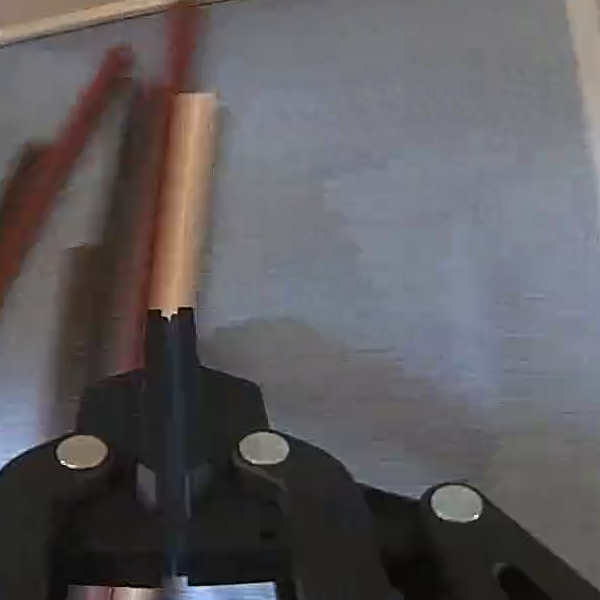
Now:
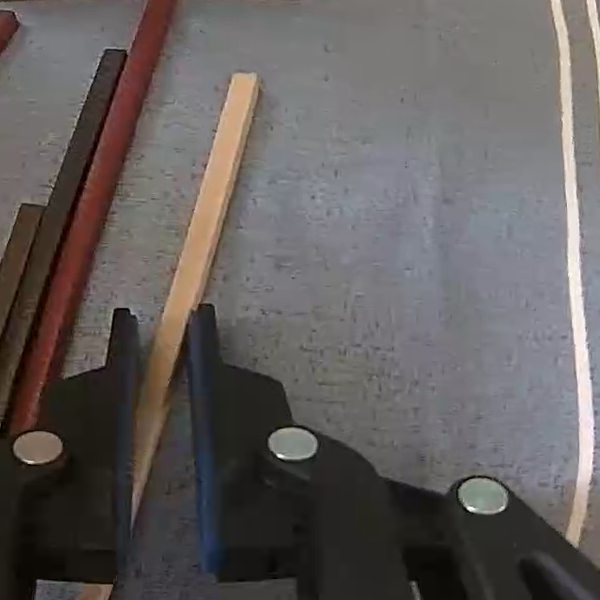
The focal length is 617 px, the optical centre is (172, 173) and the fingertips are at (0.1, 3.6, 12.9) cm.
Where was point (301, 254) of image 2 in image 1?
[346, 249]
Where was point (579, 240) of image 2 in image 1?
out of view
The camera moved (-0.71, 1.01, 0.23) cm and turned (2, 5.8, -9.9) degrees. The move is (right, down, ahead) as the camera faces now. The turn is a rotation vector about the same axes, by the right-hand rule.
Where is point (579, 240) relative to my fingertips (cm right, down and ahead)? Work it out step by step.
Match in image 1: out of view, so can't triangulate
Depth by eye ≈ 12.4 cm
Right of the camera ≈ 9.8 cm
Down from the camera ≈ 1.6 cm
Offset = (right, down, depth) - fingertips = (9.8, 1.6, 12.4) - (0.1, 3.6, 12.9) = (9.7, -2.0, -0.5) cm
Between the fingers? no
